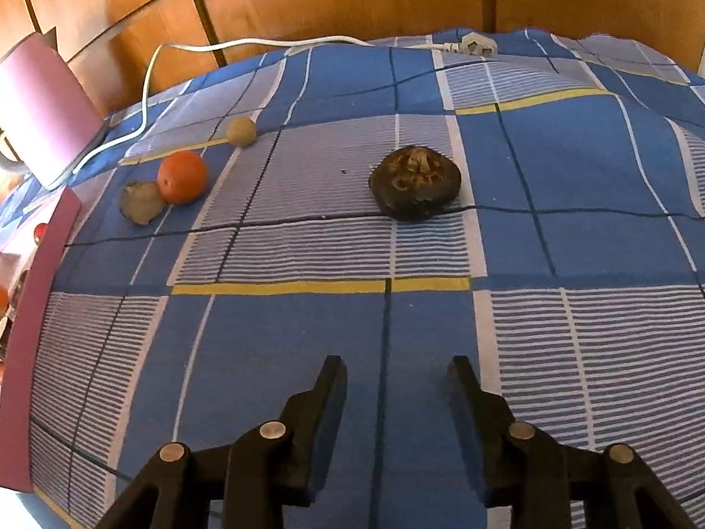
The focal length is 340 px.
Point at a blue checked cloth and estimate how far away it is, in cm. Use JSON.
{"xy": [515, 241], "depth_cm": 16.4}
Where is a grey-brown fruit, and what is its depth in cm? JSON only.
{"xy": [142, 203], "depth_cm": 19.7}
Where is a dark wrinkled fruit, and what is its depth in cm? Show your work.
Position in the image: (415, 183)
Edges: (377, 206), (451, 159)
Span in the image = sqrt((451 - 377)**2 + (206 - 159)**2) = 88 px
Real span ~ 4.7 cm
Depth = focal length * real span / span in the image = 340 * 4.7 / 88 = 18.2 cm
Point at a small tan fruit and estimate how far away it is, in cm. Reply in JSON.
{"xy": [241, 132], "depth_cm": 23.8}
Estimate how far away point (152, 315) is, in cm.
15.9
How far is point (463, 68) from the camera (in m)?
0.240
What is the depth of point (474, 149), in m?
0.210
